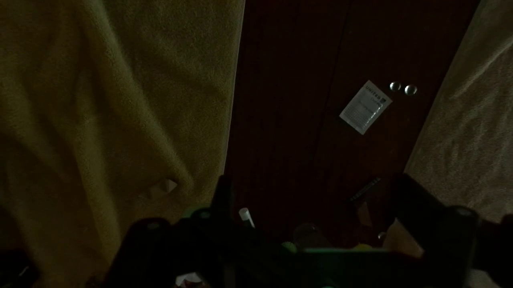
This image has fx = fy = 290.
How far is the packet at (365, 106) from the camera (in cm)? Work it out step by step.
Actual size ≈ 7.7 cm
Edge pixels: (350, 125), (380, 90)
Apparent size = √((380 - 350)² + (125 - 90)²) = 46 px
Distance from the camera = focal length · actual size / apparent size = 290 · 7.7 / 46 = 48.5 cm
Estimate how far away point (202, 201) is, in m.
0.545
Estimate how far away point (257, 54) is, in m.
0.459
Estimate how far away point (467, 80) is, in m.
0.502
